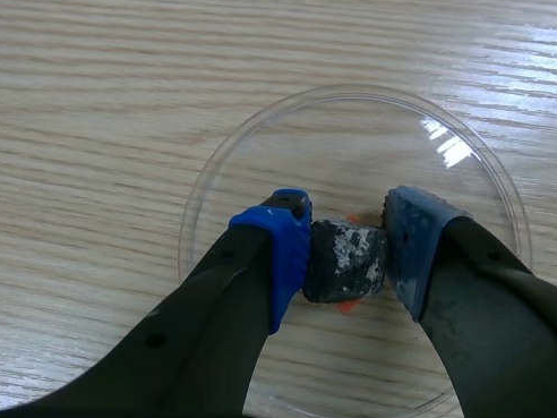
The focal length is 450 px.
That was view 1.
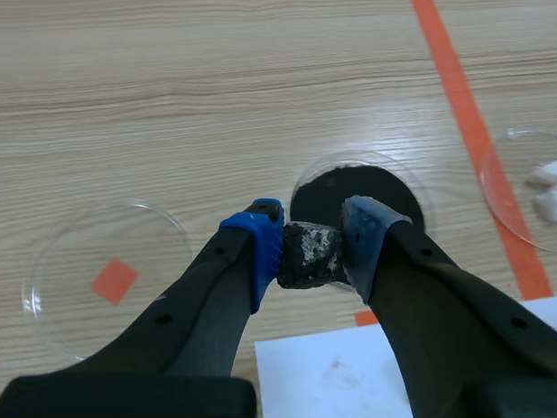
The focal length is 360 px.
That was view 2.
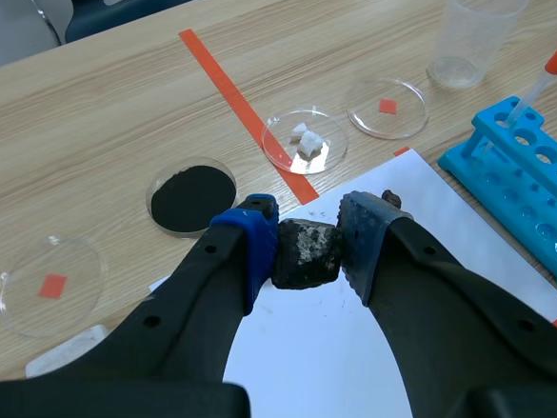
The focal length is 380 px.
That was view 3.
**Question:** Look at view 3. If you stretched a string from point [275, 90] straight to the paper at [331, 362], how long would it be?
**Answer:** Approx. 31.2 cm

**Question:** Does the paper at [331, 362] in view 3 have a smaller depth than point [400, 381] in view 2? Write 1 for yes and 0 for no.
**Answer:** 0

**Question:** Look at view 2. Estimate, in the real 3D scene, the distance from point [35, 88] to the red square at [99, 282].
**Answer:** Approx. 15.7 cm

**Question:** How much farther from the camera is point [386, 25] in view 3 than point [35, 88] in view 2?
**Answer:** 26.0 cm

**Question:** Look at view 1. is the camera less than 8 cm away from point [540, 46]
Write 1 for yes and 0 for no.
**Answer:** 0

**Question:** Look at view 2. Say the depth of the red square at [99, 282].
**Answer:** Approx. 20.3 cm

